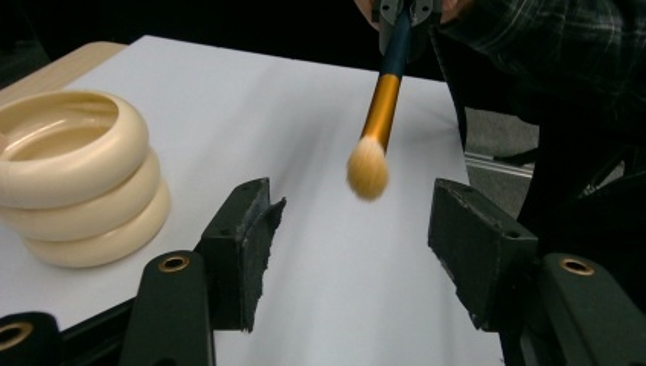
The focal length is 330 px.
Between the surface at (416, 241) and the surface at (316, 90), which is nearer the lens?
The surface at (416, 241)

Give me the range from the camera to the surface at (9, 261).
247 millimeters

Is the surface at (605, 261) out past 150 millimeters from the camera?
Yep

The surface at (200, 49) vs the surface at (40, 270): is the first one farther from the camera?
Yep

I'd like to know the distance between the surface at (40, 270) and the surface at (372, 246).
255 millimeters

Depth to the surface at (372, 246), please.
283 millimeters

